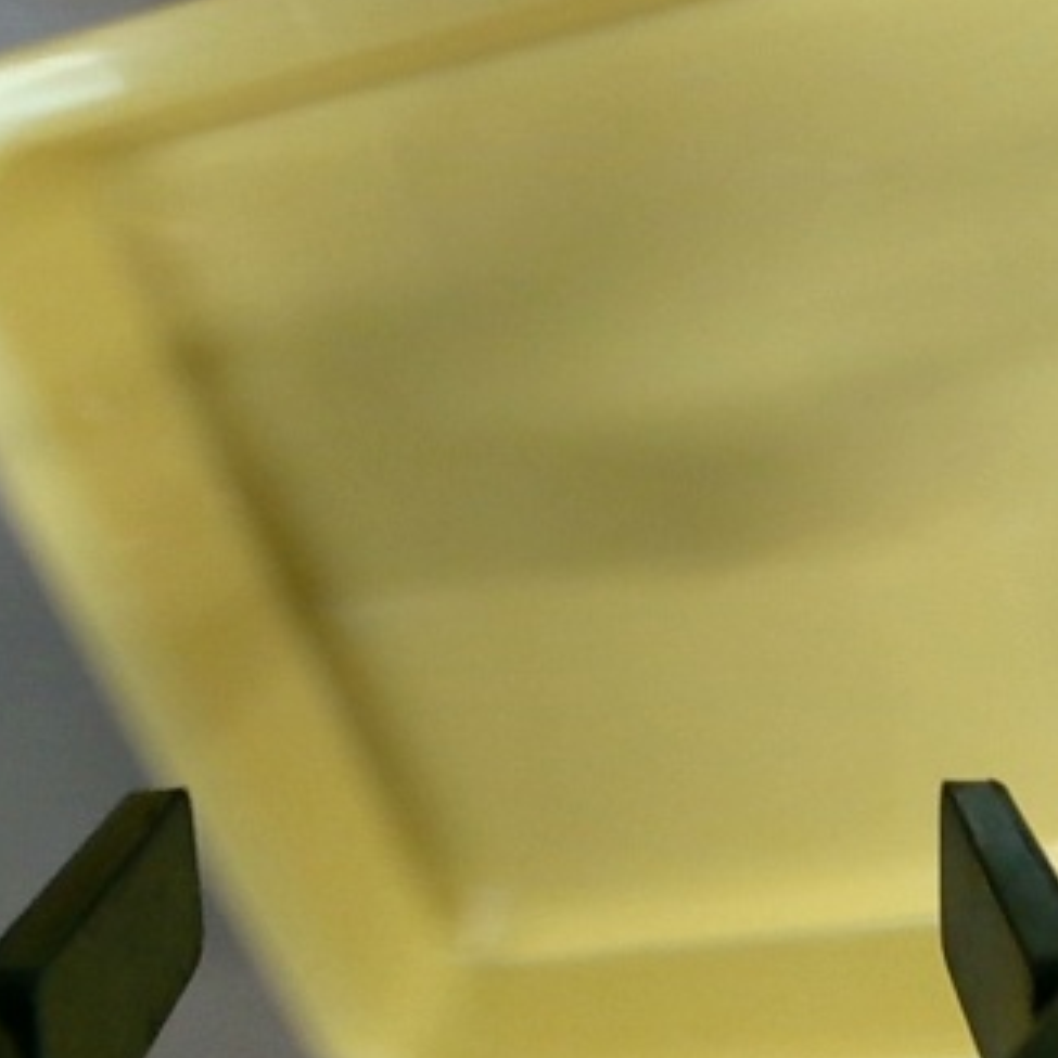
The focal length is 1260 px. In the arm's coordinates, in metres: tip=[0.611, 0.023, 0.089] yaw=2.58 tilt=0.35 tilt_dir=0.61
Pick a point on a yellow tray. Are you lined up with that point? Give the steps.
Yellow tray: pixel (649, 372)
Spot straight below the gripper: (656, 457)
Gap right in the picture ≈ -0.001 m
Gap up in the picture ≈ 0.018 m
Picture right, in the arm's axes = (cos(yaw), sin(yaw)) = (cos(2.58), sin(2.58)) = (-0.846, 0.533)
Picture up, in the arm's axes = (-sin(yaw), cos(yaw)) = (-0.533, -0.846)
Move = gap right · picture right + gap up · picture up = -0.001 · (-0.846, 0.533) + 0.018 · (-0.533, -0.846) = (-0.009, -0.016) m
Target = tip + move = (0.611, 0.023) + (-0.009, -0.016) = (0.602, 0.007) m
Length of the move = √((-0.009)² + (-0.016)²) = 0.018 m
Lined up (within 0.02 m)? 0.018 < 0.02, so yes
